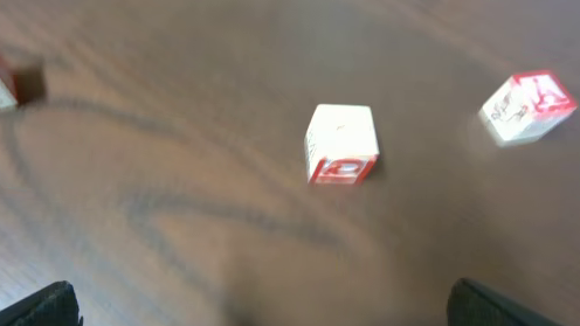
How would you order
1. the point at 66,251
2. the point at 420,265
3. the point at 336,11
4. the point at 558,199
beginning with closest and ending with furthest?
1. the point at 66,251
2. the point at 420,265
3. the point at 558,199
4. the point at 336,11

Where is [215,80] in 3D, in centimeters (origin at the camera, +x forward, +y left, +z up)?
(23.8, 4.7, 5.2)

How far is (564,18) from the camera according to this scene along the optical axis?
32.8cm

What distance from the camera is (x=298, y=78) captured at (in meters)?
0.250

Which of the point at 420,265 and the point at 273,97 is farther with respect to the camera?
the point at 273,97

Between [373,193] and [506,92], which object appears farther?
[506,92]

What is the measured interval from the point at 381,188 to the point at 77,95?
0.609 ft

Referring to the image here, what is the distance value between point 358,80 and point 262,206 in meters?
0.113

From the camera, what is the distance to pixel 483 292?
0.276ft

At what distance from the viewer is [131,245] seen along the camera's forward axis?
0.587 ft

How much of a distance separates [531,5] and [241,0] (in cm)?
23.9

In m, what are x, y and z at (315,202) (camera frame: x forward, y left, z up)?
(0.208, -0.013, -0.022)

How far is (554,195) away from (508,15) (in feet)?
0.525

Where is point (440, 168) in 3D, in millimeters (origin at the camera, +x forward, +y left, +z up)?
(232, -88, -4)

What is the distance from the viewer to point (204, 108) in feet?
0.741

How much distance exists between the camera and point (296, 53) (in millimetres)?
261

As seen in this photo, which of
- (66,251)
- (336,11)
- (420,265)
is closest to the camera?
(66,251)

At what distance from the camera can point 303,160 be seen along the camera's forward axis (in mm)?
219

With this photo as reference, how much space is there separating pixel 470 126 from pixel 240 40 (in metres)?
0.161

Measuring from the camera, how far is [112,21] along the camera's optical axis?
249 mm

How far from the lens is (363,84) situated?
0.841 feet

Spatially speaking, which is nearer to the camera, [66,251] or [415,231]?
[66,251]

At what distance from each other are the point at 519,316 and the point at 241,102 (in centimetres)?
18.6
